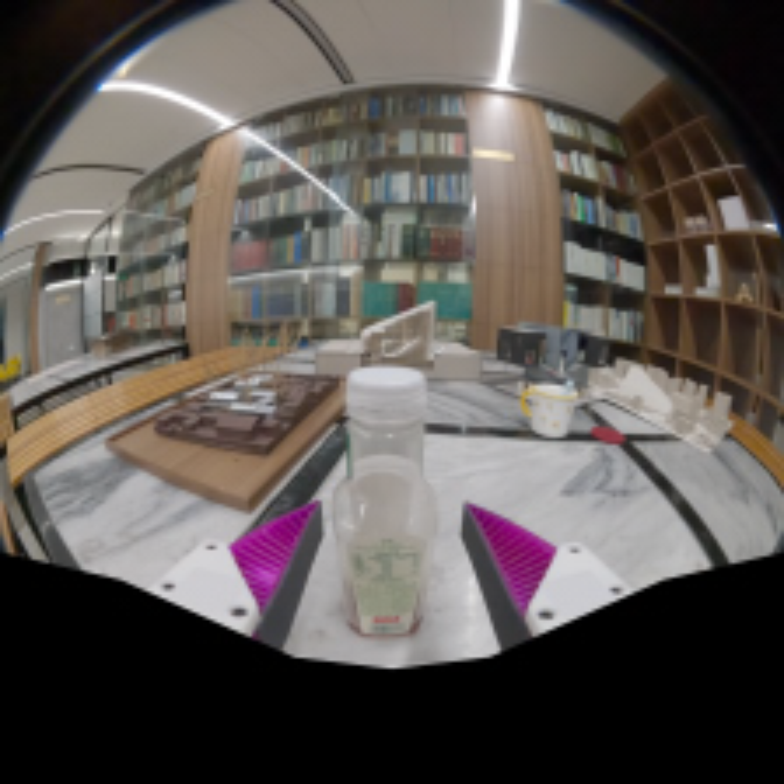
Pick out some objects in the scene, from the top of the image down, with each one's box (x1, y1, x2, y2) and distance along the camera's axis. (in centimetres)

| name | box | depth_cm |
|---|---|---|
| wooden bookshelf | [228, 88, 476, 343] | 222.6 |
| wooden board | [466, 91, 564, 350] | 211.8 |
| wooden bookshelf | [546, 105, 644, 360] | 197.6 |
| white architectural model | [315, 301, 483, 382] | 103.8 |
| clear plastic bottle | [332, 368, 438, 637] | 15.5 |
| brown architectural model | [154, 374, 340, 455] | 52.5 |
| wooden board | [105, 385, 346, 511] | 36.8 |
| white yellow mug | [522, 385, 578, 438] | 53.8 |
| red object | [592, 427, 626, 444] | 54.4 |

